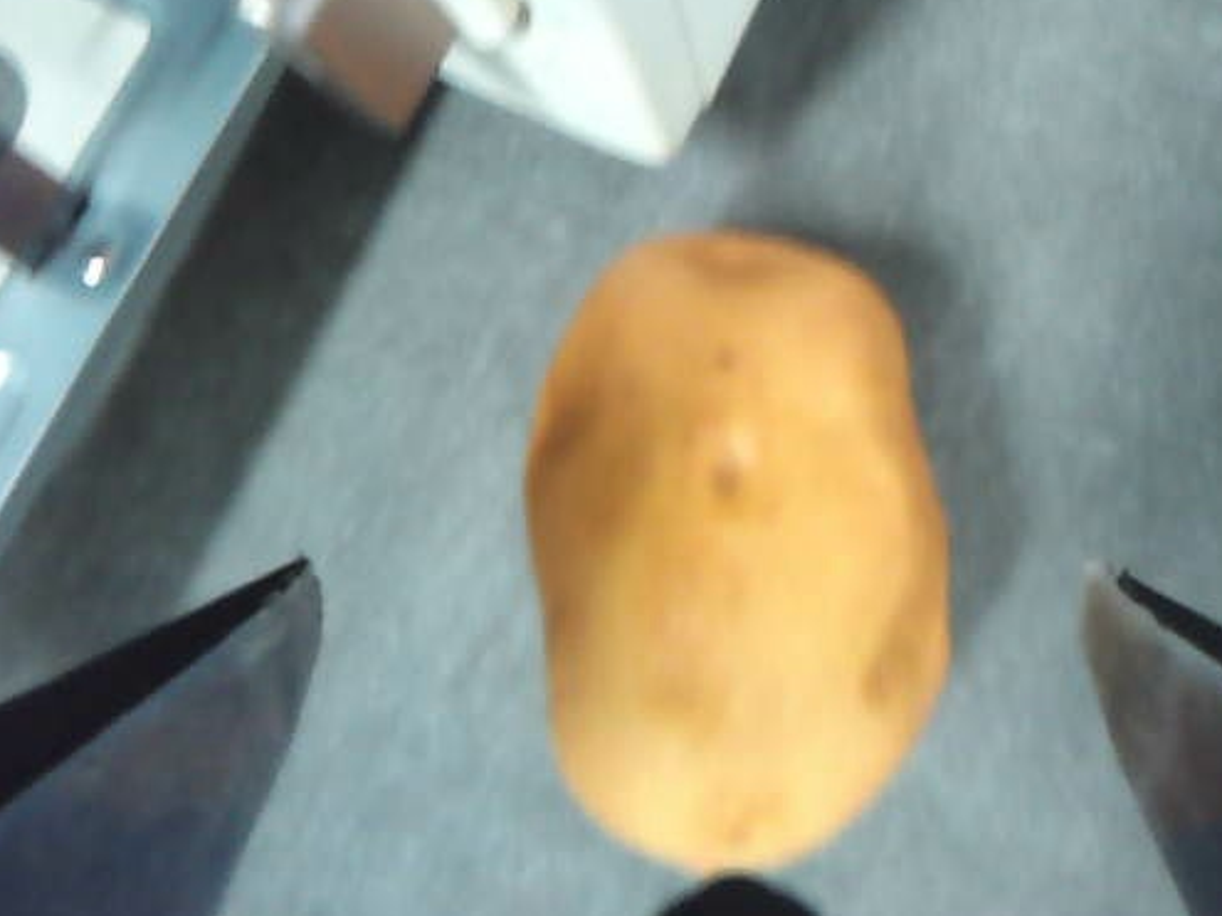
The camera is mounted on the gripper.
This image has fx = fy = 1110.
**What's the actual width across the potato near column 739, row 541 (inches)?**
2.3 inches, roughly.

**How long is the potato near column 739, row 541 physically (inches)?**
Probably 3.5 inches.

**camera to the potato near column 739, row 541 distance pls
Answer in inches.**
About 5.7 inches from the camera.

